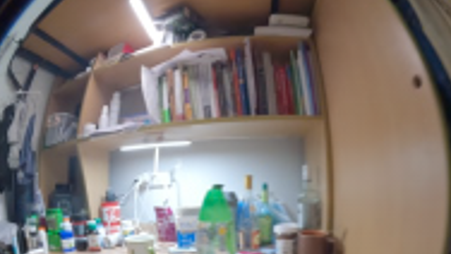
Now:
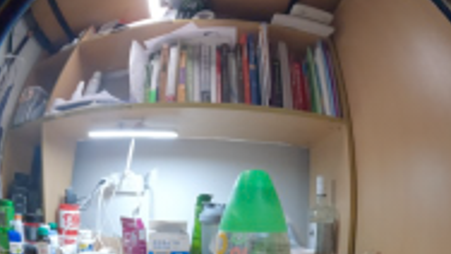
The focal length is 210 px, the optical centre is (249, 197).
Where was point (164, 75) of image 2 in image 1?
[172, 97]
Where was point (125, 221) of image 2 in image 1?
[158, 210]
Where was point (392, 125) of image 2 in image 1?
[352, 124]
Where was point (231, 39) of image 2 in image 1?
[222, 56]
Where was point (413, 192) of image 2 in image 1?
[364, 182]
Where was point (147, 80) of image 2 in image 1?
[160, 100]
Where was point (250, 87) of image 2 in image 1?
[241, 100]
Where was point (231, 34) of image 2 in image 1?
[221, 53]
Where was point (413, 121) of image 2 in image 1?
[365, 121]
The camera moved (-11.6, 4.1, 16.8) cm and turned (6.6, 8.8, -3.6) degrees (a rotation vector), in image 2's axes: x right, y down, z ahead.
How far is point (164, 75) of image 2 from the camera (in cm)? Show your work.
Same point in image 1: (172, 97)
Lens distortion: too large to triangulate
Estimated depth ≈ 49.0 cm
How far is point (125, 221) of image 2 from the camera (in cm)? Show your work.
Same point in image 1: (158, 210)
Lens distortion: too large to triangulate
Estimated depth ≈ 58.6 cm
